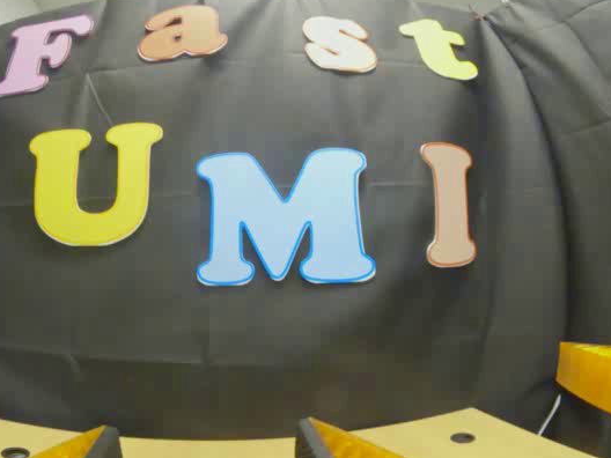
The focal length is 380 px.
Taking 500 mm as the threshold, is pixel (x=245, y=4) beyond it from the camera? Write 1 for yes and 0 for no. 1
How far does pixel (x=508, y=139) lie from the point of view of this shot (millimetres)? 815
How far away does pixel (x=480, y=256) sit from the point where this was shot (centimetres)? 82.4
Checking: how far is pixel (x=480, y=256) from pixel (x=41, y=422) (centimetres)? 109.5
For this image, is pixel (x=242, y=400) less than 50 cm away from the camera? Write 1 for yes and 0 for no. 0
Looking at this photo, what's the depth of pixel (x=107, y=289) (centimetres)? 63.3
